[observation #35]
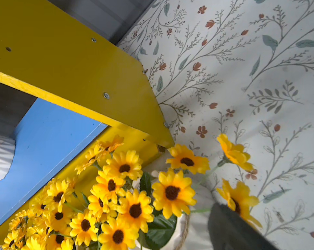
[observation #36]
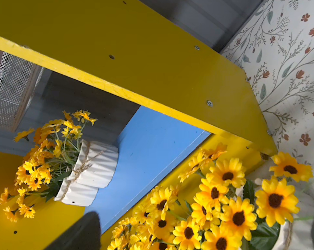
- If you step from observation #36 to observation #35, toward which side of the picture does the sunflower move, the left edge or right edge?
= left edge
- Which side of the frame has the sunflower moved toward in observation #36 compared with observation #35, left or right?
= right
